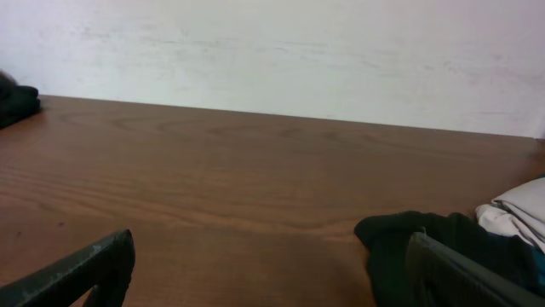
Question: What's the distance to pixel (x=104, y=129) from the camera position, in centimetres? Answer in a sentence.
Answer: Measured from the camera, pixel (x=104, y=129) is 51.2 centimetres away.

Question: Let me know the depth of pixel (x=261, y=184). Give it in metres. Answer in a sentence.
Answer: The distance between the lens and pixel (x=261, y=184) is 0.402 metres.

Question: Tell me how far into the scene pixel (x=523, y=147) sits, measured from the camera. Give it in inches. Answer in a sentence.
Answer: From the viewpoint of this photo, pixel (x=523, y=147) is 22.1 inches away.

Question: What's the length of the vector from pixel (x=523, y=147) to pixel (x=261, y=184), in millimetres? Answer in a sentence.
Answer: The distance from pixel (x=523, y=147) to pixel (x=261, y=184) is 559 millimetres.

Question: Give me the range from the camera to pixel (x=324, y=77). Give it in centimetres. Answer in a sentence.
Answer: Relative to the camera, pixel (x=324, y=77) sits at a depth of 56.4 centimetres.

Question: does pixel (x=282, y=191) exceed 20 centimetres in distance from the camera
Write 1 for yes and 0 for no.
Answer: 1

